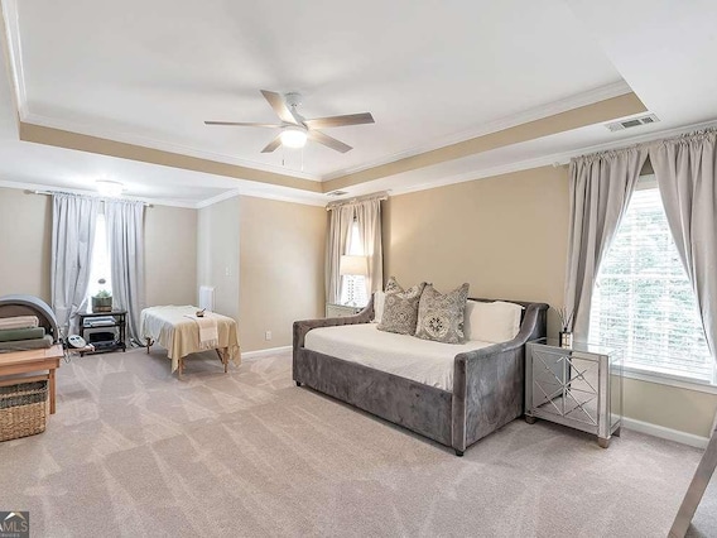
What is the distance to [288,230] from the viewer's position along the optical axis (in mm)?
5680

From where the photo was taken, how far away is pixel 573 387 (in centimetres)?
306

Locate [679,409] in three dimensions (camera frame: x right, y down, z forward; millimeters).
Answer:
(2494, 1095, 2906)

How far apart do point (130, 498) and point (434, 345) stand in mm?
2423

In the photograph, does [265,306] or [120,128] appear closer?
[120,128]

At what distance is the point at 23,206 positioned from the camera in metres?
5.15

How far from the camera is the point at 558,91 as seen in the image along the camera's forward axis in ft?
9.16

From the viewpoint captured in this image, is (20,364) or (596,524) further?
(20,364)

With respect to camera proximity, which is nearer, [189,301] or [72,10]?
[72,10]

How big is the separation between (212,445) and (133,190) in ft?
14.4

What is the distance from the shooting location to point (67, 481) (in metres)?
2.20

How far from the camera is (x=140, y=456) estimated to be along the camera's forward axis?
8.26 feet

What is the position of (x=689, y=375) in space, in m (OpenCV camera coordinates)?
(2.54, 0.82, 2.87)

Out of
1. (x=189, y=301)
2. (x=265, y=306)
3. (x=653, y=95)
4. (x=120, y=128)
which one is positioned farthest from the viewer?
(x=189, y=301)

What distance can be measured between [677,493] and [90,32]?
441 cm

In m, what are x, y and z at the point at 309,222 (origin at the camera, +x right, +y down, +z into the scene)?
(-0.79, -0.74, 5.93)

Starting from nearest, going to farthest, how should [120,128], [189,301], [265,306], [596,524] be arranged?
[596,524]
[120,128]
[265,306]
[189,301]

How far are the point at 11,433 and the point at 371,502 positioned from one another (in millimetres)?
2724

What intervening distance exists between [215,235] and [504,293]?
4.48m

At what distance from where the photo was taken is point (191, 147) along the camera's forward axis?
412 cm

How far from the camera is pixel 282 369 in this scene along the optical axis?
4.73 meters

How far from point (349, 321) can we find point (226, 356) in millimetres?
1596

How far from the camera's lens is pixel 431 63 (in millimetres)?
2461
